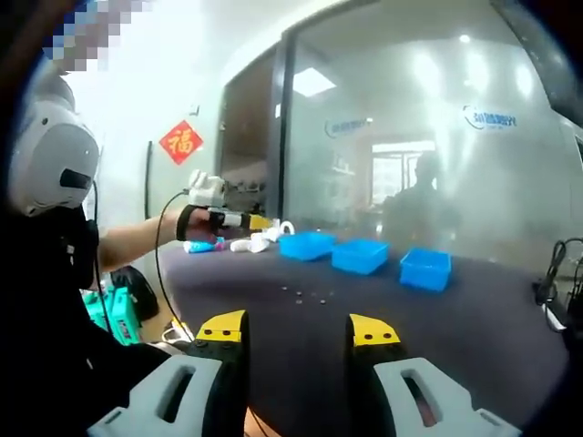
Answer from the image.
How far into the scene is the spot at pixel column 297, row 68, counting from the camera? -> 92.3 cm
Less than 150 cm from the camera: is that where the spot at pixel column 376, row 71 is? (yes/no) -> yes
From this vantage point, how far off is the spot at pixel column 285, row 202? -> 109.3 cm
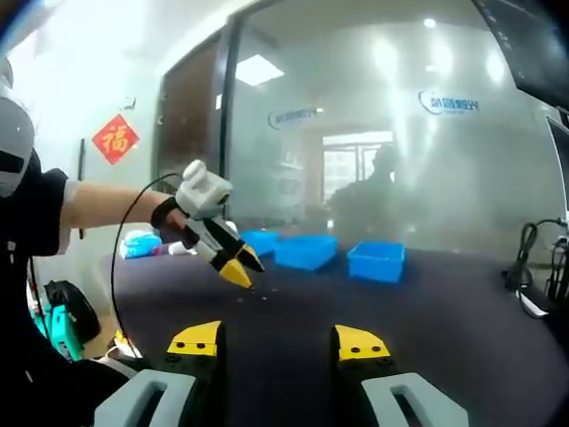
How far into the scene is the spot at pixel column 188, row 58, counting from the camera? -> 132.4 cm
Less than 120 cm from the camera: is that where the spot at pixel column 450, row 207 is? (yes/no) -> yes
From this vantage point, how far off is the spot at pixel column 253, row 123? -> 95.6 cm
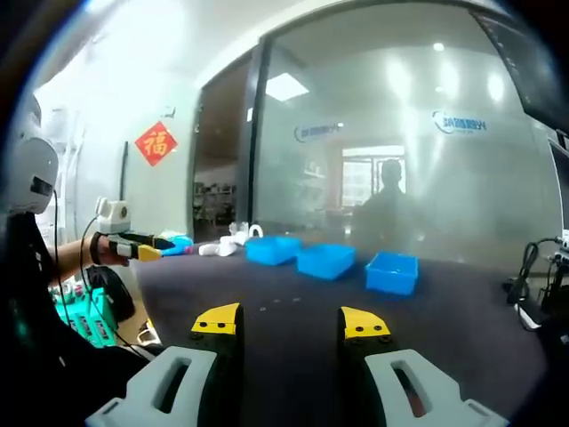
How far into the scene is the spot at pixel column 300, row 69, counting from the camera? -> 82.1 cm
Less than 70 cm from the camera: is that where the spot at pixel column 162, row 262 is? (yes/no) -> yes
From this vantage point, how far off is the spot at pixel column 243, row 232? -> 78.4 cm
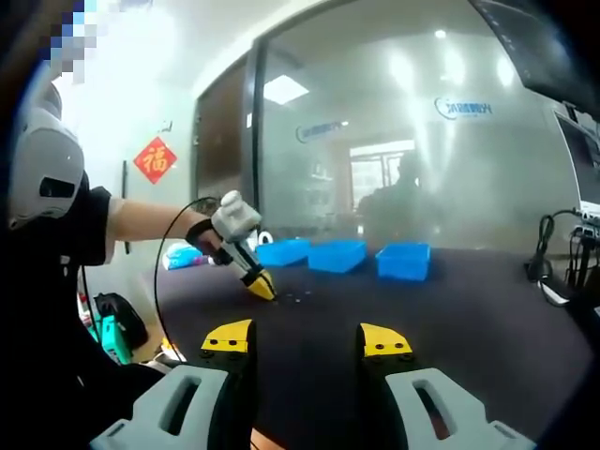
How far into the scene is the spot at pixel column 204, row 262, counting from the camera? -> 62.2 cm
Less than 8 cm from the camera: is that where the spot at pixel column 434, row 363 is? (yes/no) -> no
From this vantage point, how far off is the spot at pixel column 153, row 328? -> 114.8 cm
